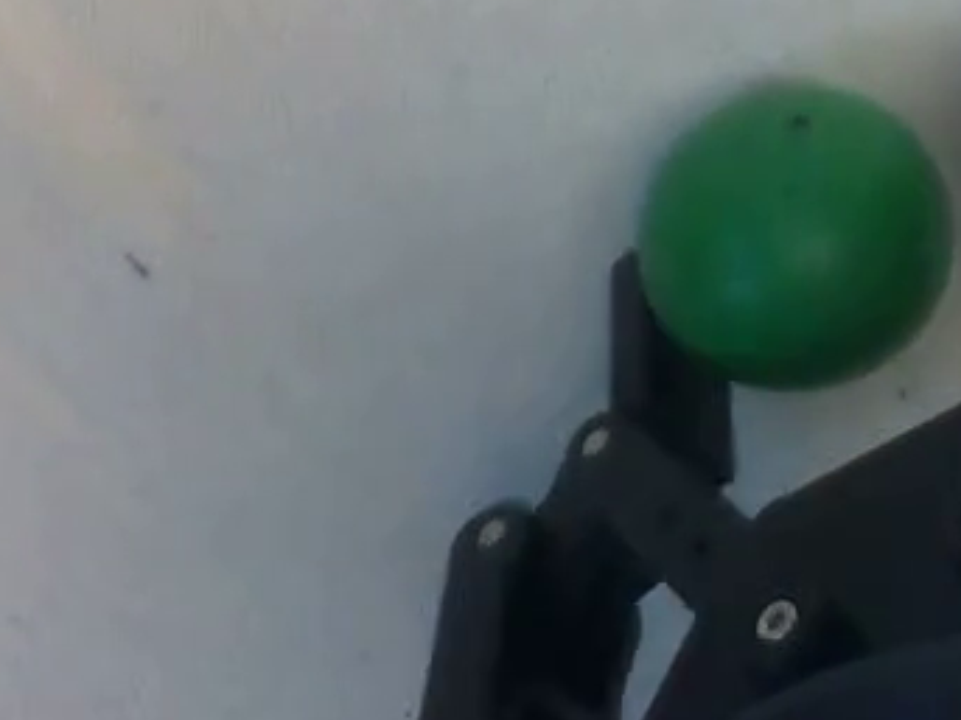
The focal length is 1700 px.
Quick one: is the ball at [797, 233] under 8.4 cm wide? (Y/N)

Y

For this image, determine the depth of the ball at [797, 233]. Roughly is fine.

9 in

